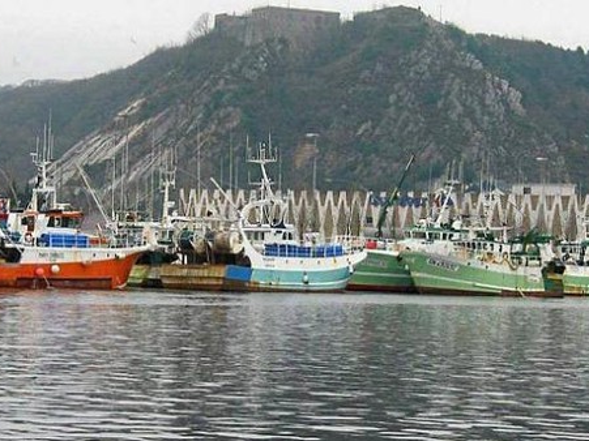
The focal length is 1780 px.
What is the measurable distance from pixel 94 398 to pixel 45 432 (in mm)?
7020

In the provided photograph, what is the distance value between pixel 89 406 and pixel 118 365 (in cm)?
1194

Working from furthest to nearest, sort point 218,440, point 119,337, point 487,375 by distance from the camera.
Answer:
1. point 119,337
2. point 487,375
3. point 218,440

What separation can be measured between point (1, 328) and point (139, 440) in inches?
1449

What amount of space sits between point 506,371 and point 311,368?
7.30m

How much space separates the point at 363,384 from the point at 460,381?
3.94 m

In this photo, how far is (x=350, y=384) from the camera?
55845 mm

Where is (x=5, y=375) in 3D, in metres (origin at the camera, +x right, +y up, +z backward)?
(-9.05, -4.85, -55.62)

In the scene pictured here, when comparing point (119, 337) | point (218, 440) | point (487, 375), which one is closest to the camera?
point (218, 440)

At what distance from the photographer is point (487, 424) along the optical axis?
47114mm

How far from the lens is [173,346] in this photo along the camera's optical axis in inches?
2751

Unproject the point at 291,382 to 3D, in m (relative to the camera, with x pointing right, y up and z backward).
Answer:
(-0.08, -5.10, -55.72)

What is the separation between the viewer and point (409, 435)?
4442 cm

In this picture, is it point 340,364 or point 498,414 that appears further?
point 340,364

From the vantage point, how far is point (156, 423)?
1775 inches

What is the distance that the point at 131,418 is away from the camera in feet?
151

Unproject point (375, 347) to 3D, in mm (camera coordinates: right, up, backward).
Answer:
(3308, -5203, -72683)

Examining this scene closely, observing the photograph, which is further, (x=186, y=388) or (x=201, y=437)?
(x=186, y=388)

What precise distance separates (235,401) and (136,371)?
8.78 metres

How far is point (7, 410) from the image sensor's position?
4652cm

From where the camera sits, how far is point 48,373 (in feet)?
185

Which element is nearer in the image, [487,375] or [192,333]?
[487,375]

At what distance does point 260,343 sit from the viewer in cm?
7274
